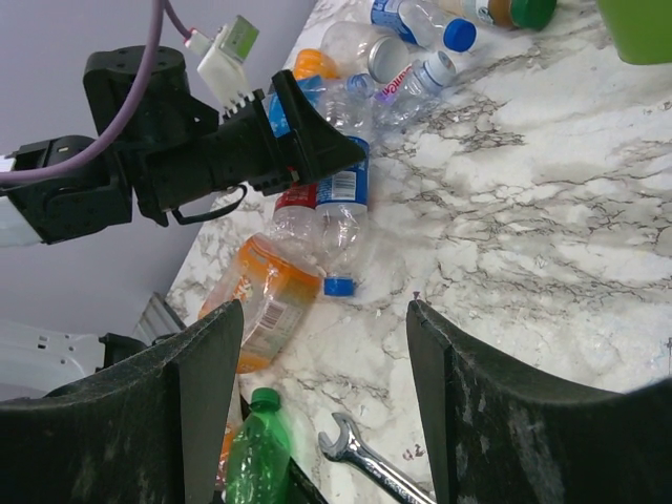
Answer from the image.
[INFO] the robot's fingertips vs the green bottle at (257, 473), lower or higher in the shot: higher
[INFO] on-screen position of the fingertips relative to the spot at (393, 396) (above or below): above
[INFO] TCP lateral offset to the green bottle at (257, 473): left: 7 cm
